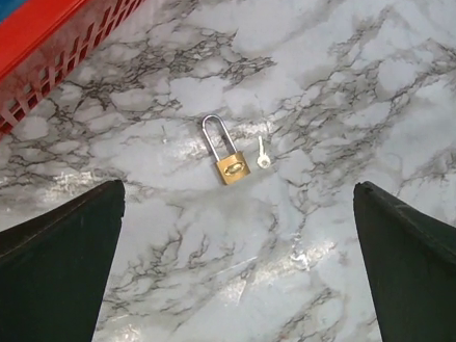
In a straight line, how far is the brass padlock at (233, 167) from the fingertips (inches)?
10.6
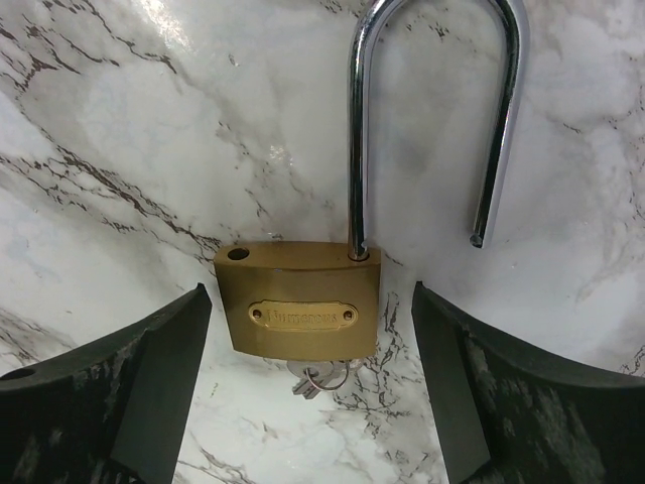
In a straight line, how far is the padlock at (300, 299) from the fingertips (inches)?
0.5
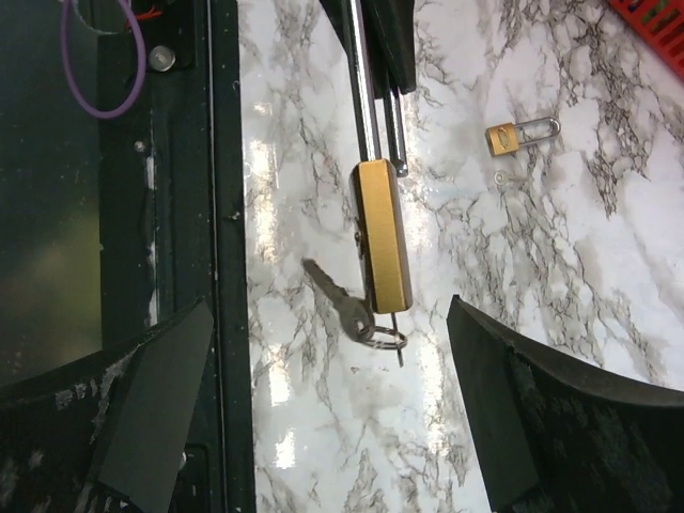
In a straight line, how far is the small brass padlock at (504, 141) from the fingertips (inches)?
14.0
